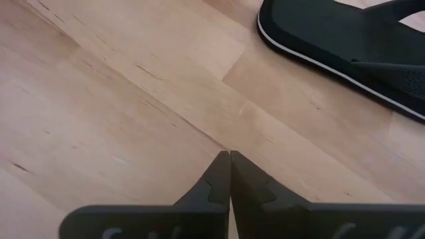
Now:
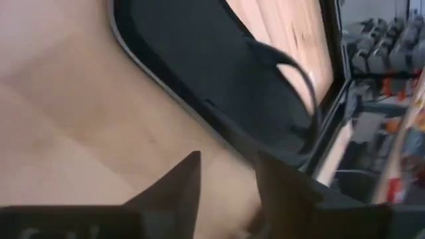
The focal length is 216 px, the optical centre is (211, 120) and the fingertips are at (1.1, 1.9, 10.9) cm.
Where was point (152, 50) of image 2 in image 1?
[296, 36]
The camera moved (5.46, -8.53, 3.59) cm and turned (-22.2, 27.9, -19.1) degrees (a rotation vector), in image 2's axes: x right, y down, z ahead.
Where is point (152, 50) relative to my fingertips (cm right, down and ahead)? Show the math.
Match in image 1: (296, 36)
Lens distortion: small
Corrected for the turn = (296, 36) rotated by (22.2, -27.9, 19.1) degrees = (234, -44)
Shift in y = -44 - 50 = -94 px
Pixels from centre = -44 - 120 = -164 px
Depth = (focal length × move down - pixels from centre × move ahead) / shift = (216 × (-8.53) - (-164) × 3.59) / (-94) = (-1842.48 - (-588.76)) / (-94) = -1253.72 / (-94) = 13.3 cm
Right of the camera = (x - centre x) × depth / focal length = (152 - 211) × 13.3 / 216 = -3.6 cm
Down from the camera = (y - centre y) × depth / focal length = (50 - 120) × 13.3 / 216 = -4.3 cm
Offset = (right, down, depth) - fingertips = (-3.6, -4.3, 13.3) - (1.1, 1.9, 10.9) = (-4.7, -6.2, 2.4) cm
Between the fingers? no
